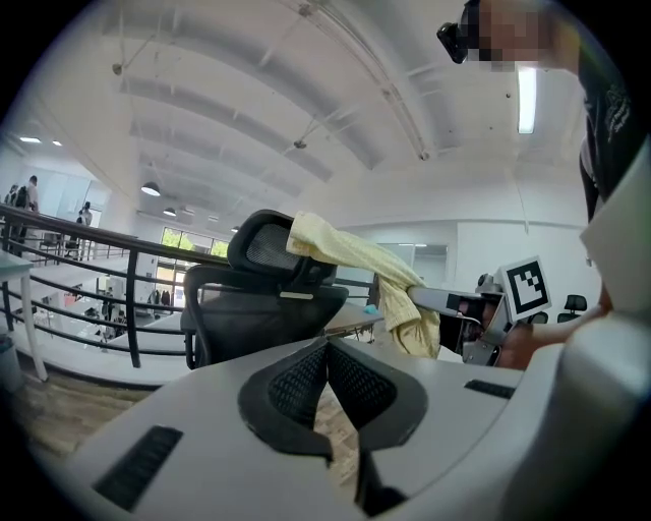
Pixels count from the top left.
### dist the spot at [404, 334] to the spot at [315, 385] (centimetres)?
About 15.4 centimetres.

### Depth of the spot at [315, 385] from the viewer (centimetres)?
About 8.6 centimetres.

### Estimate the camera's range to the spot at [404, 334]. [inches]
About 7.3 inches.

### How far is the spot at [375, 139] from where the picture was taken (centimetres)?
About 223.7 centimetres.

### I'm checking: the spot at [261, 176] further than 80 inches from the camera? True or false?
True.

